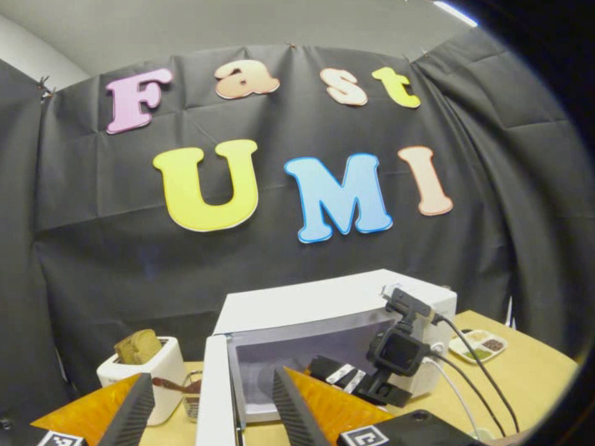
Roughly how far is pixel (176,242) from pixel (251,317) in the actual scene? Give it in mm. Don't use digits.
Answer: Four hundred fifty-five millimetres
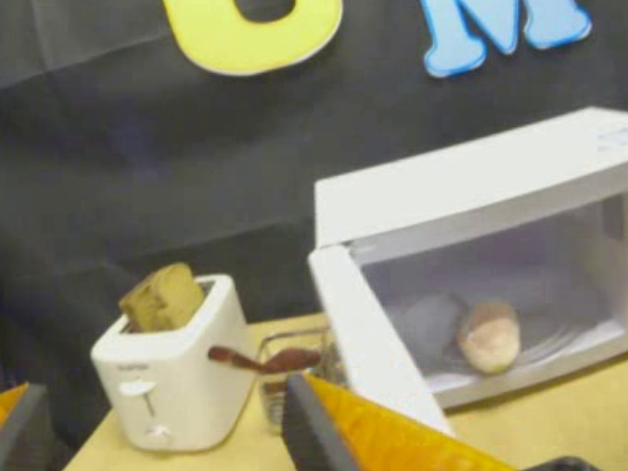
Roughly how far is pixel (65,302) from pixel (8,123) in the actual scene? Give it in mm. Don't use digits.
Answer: Three hundred ninety-five millimetres
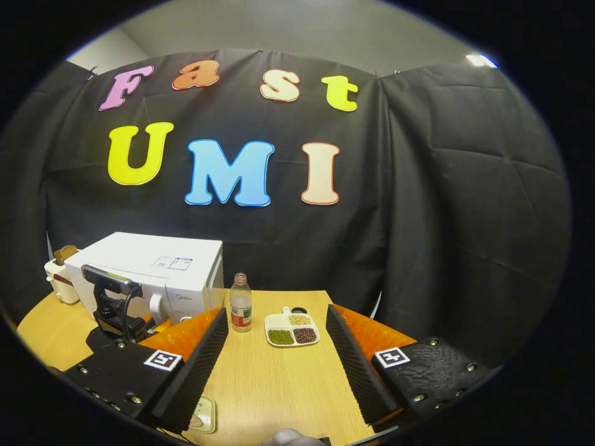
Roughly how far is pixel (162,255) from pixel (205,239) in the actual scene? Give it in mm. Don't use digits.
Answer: Three hundred twenty-five millimetres
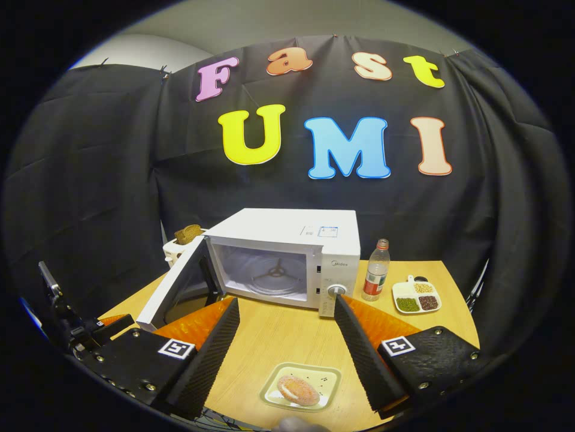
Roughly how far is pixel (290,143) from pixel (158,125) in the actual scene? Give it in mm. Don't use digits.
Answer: Eight hundred millimetres
